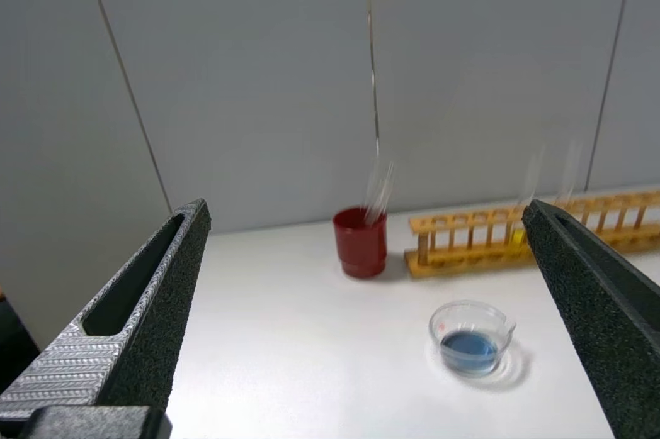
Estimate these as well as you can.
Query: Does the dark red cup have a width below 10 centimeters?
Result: yes
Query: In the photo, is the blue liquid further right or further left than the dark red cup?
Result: right
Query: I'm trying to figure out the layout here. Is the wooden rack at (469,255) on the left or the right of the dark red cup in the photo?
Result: right
